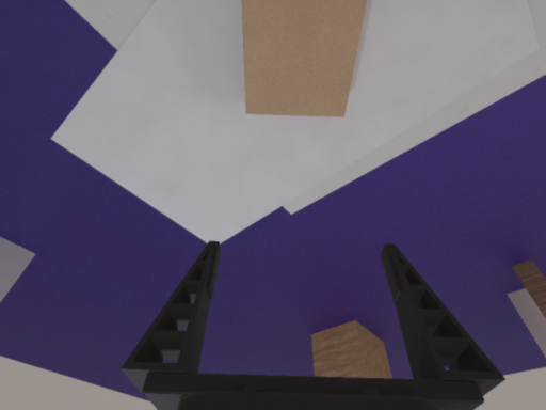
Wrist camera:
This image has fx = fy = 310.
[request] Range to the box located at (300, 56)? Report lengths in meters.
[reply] Roughly 0.33 meters.
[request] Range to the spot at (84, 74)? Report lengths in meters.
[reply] Roughly 1.32 meters.
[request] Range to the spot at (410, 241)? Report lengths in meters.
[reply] Roughly 2.01 meters.
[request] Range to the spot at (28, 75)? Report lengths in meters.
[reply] Roughly 1.33 meters.
